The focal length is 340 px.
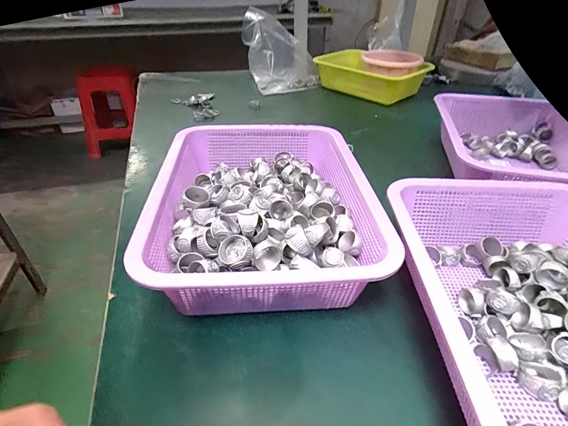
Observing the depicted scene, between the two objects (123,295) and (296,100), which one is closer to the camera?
(123,295)

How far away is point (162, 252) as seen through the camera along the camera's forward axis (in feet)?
1.01

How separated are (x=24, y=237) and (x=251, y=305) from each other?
4.831ft

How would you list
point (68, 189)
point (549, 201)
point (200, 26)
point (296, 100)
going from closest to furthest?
point (549, 201)
point (296, 100)
point (200, 26)
point (68, 189)

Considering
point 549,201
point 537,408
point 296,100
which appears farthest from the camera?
point 296,100

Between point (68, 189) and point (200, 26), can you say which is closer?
point (200, 26)

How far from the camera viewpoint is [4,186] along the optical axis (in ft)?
5.72

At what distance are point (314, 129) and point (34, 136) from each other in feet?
6.42

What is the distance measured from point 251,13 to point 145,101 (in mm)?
399

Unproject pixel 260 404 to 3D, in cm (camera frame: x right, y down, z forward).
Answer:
(-1.8, 14.5, 25.8)

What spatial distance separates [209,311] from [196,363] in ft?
0.15

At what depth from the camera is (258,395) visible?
26.4cm

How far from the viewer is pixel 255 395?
26.4 centimetres

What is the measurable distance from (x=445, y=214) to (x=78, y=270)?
1.26 m

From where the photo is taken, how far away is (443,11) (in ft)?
7.39

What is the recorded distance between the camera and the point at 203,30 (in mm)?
1320

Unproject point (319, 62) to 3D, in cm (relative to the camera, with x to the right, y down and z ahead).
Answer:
(9.3, -39.3, 88.9)

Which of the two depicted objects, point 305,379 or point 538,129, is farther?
point 538,129

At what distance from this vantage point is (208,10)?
4.680 ft

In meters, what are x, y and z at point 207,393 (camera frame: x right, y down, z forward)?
(-0.059, 0.139, 0.263)

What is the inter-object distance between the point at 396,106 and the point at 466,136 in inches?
8.31

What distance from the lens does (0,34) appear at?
127.9cm

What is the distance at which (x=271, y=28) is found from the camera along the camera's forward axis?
967 millimetres
